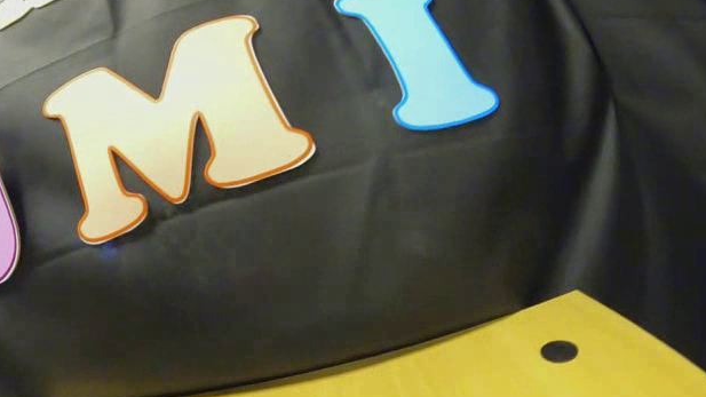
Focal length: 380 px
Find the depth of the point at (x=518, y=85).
~21 in

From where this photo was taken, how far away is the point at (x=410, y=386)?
~17 in

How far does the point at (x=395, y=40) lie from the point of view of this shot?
~20 in

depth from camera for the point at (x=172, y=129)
~18 in

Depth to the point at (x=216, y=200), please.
~19 in

